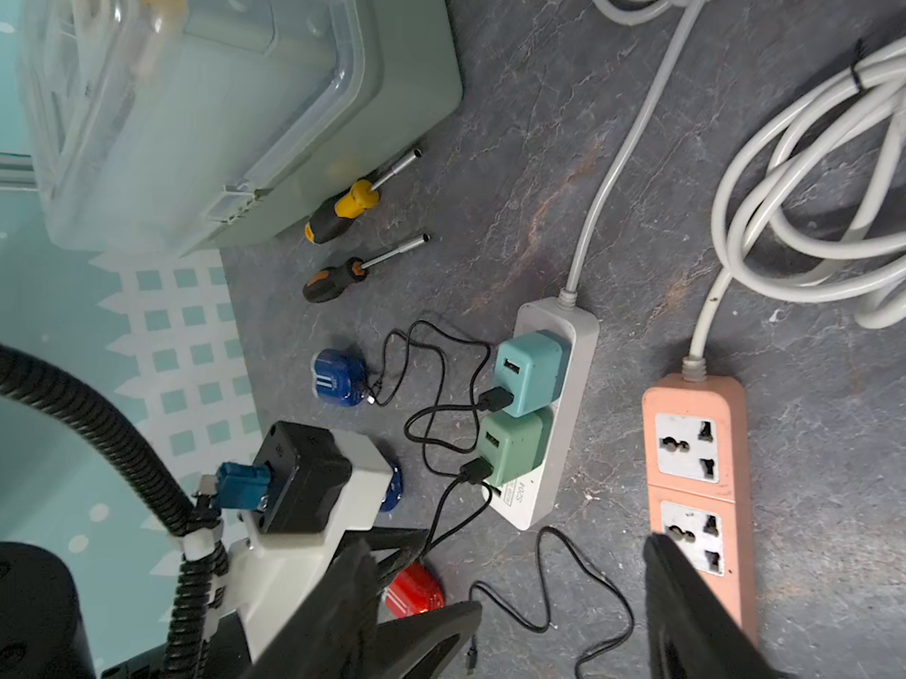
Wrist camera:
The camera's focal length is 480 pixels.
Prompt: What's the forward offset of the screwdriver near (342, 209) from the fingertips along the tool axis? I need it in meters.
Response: 0.400 m

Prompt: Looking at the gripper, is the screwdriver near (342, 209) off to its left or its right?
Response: left

